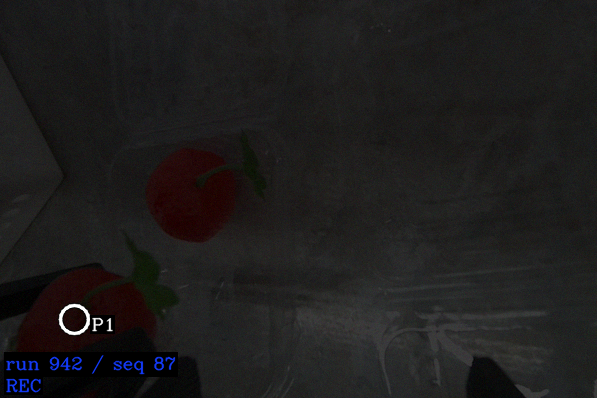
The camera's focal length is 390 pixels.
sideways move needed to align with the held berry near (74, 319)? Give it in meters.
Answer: 0.085 left
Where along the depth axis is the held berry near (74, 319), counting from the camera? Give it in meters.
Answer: 0.124
